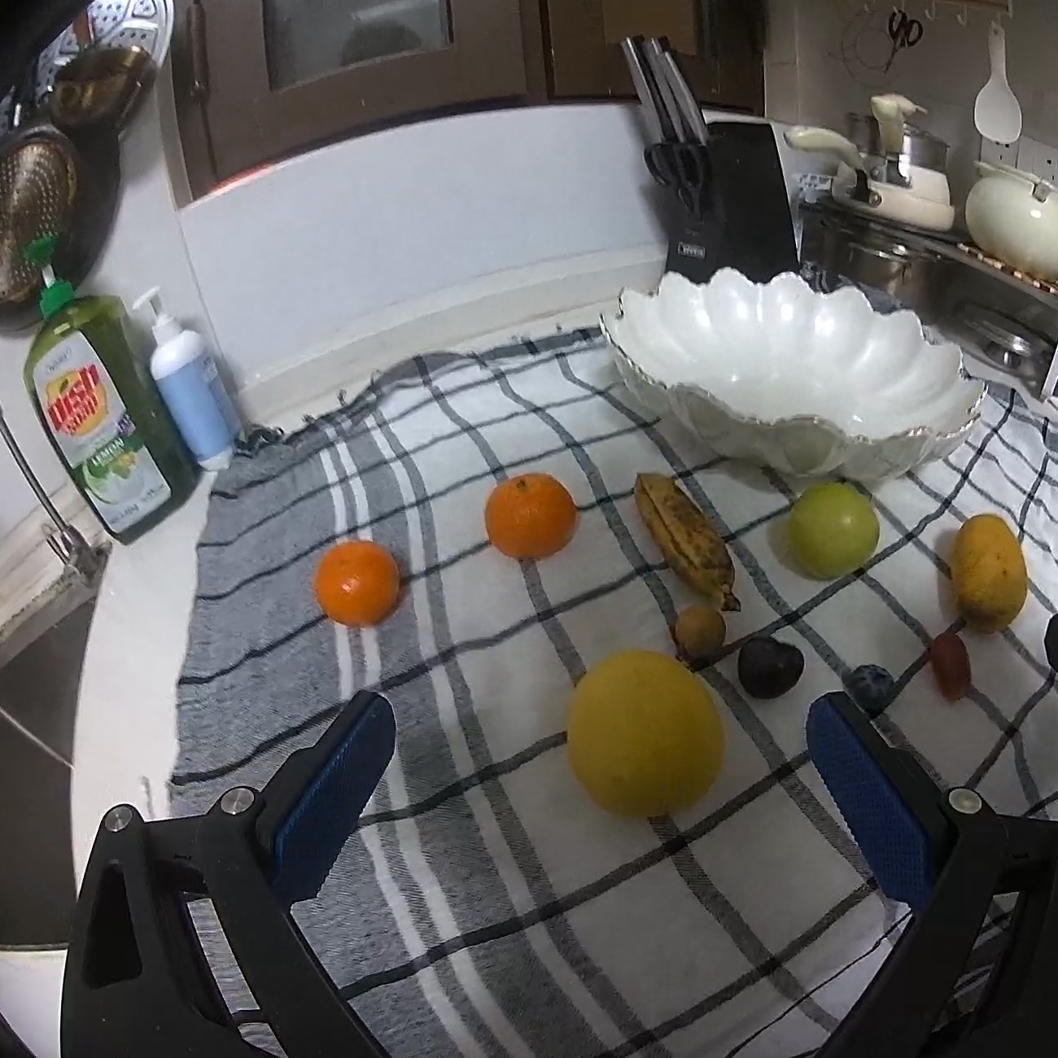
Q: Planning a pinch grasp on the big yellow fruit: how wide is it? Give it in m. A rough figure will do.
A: approximately 0.05 m
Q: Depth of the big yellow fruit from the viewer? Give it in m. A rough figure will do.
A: approximately 0.15 m
